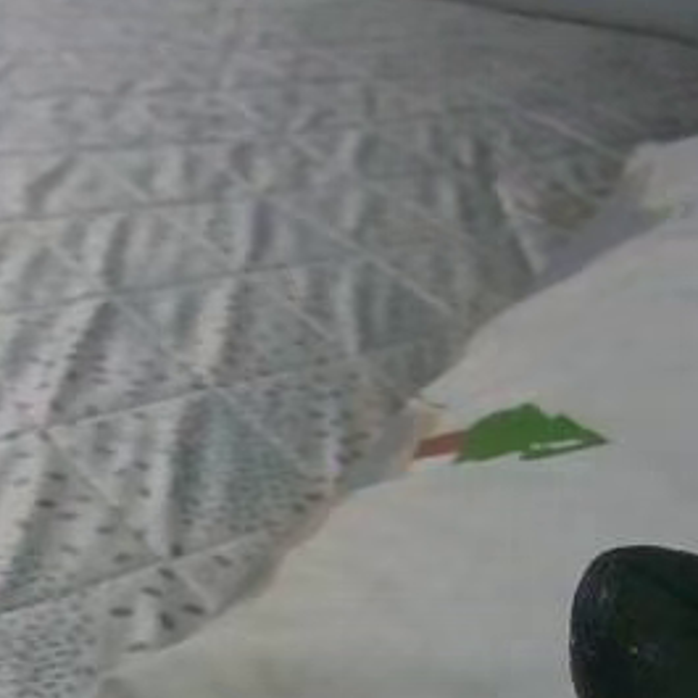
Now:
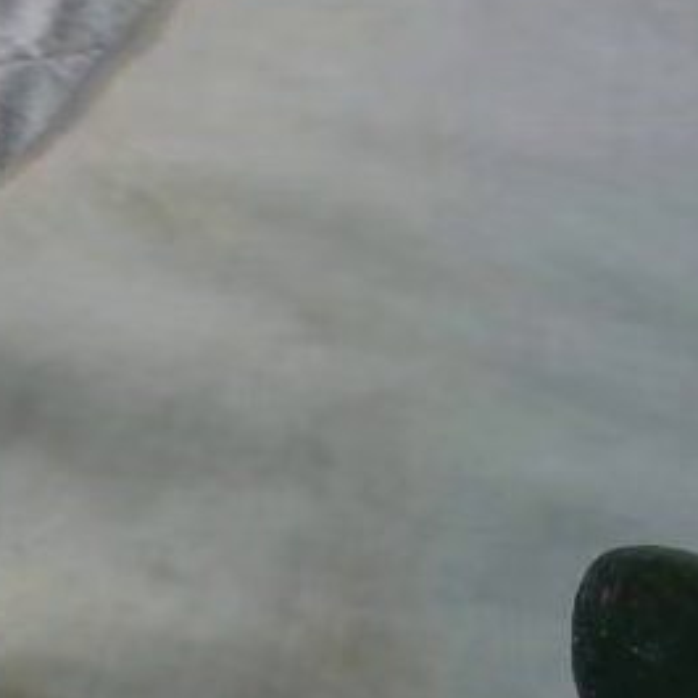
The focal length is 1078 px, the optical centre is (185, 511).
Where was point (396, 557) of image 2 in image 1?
out of view
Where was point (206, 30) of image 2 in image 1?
[372, 565]
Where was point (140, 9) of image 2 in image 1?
[297, 325]
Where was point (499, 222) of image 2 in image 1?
out of view
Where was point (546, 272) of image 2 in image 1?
out of view
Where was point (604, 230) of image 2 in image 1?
out of view
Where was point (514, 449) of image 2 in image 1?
out of view
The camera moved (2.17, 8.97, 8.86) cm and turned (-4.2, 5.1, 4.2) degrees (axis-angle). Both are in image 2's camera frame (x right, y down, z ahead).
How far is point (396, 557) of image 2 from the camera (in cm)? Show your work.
Match in image 1: out of view, so can't triangulate
Depth: about 18.1 cm
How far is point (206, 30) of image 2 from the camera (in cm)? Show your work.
Match in image 1: (372, 565)
Lens distortion: small
With the camera's turn undone = (372, 565) rotated by (4.2, -5.1, -4.2) degrees = (275, 476)
Disparity in y = 476 - 30 = 446 px
Pixels from centre = 476 - 511 = -35 px
Depth = (focal length * move down - pixels from centre * move ahead) / disparity = (1078 * 8.97 - (-35) * 8.86) / 446 = (9669.66 - (-310.1)) / 446 = 9979.76 / 446 = 22.4 cm
